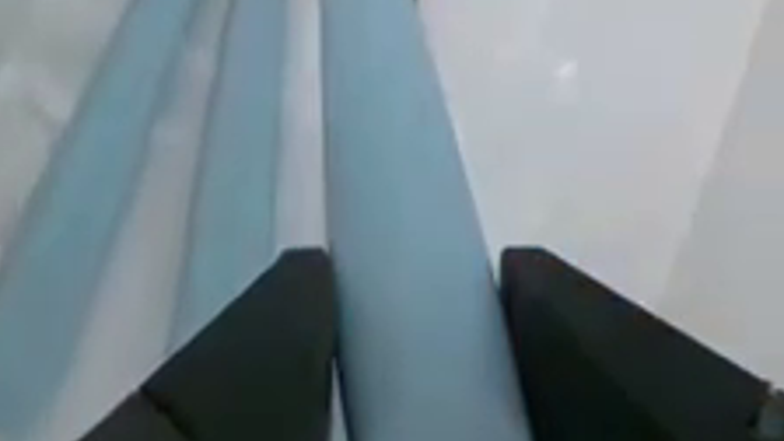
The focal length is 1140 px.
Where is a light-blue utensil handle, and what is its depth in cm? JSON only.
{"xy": [432, 393], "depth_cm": 9.1}
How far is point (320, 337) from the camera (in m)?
0.085
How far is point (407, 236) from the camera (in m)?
0.105
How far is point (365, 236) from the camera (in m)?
0.106
